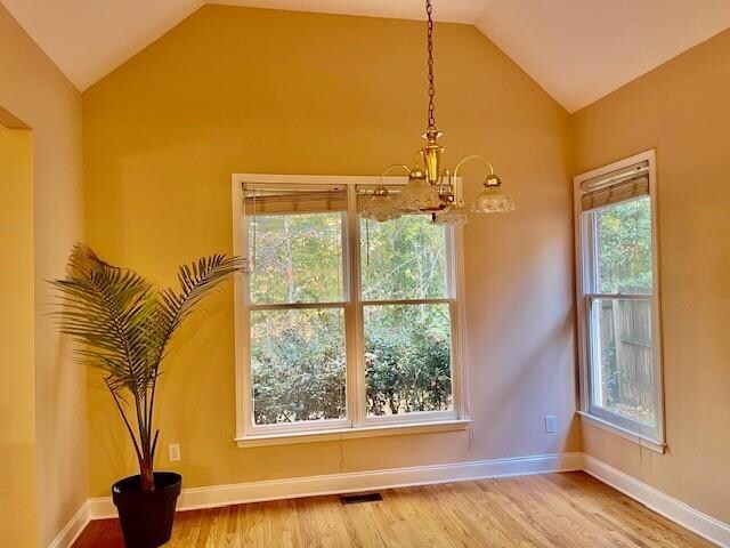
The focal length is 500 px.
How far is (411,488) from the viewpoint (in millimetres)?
3537

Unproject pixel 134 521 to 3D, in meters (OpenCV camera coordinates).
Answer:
(-1.24, 1.32, 2.70)

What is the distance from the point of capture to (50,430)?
267 cm

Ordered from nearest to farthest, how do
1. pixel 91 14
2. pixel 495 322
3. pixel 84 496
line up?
pixel 91 14
pixel 84 496
pixel 495 322

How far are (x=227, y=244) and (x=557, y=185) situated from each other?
8.11 ft

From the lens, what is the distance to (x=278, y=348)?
3490 mm

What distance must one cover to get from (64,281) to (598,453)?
144 inches

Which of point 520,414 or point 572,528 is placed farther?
point 520,414

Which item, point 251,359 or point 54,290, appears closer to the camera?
point 54,290

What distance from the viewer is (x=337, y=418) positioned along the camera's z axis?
3557mm

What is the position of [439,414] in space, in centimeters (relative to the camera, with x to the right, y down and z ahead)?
(55, 103, 369)

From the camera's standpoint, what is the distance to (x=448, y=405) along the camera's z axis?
12.2 feet

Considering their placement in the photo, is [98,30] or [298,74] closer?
[98,30]

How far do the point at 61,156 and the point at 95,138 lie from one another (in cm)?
42

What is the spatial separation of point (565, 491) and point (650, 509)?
513mm

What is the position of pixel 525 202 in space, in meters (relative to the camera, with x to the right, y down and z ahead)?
(1.20, -0.53, 3.78)

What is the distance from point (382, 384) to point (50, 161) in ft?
8.11

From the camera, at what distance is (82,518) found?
10.00 ft

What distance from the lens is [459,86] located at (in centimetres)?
371

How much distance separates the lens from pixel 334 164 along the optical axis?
11.5 feet

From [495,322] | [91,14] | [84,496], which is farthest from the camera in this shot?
[495,322]

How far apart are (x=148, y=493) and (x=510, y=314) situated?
2.62 m

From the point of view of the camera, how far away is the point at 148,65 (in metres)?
3.29
